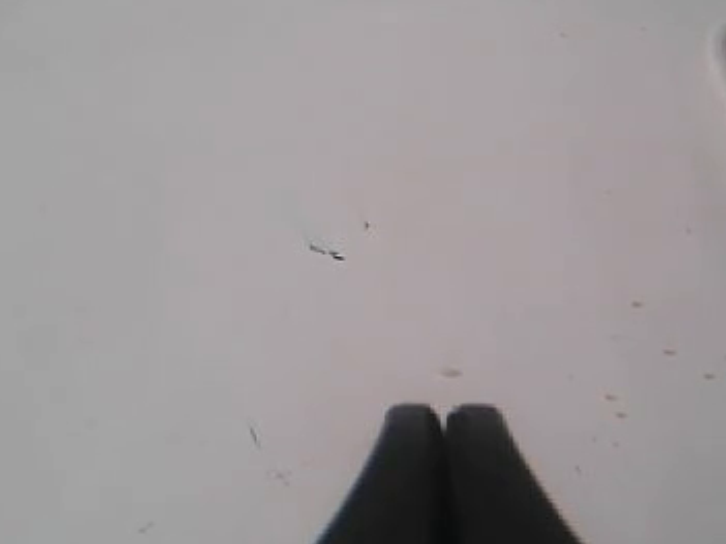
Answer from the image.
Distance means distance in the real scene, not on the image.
Input: Give me the direct distance from point (23,385) to point (311,228).
Output: 0.096 metres
Input: How long would a straight line from point (344,402) to point (110,464) be?
Output: 0.063 metres
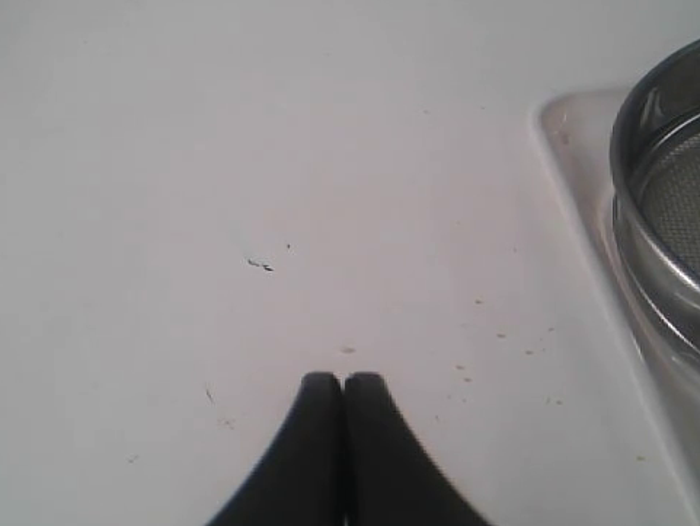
Input: Give me the direct distance from point (495,120) to point (41,37).
Output: 0.332 metres
Input: How long would a straight line from point (267,235) to point (293,277) be?
Output: 0.032 metres
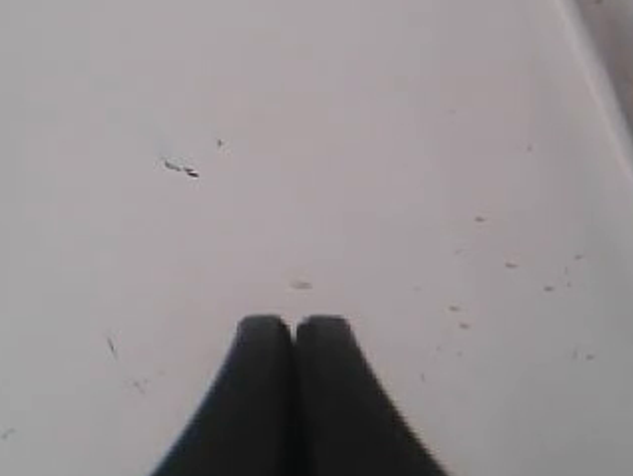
Input: Give me the direct distance from point (401,166) to point (196,269).
Output: 0.073 metres
Input: How long would a straight line from point (353,156) to point (235,385) be?
Output: 0.220 metres
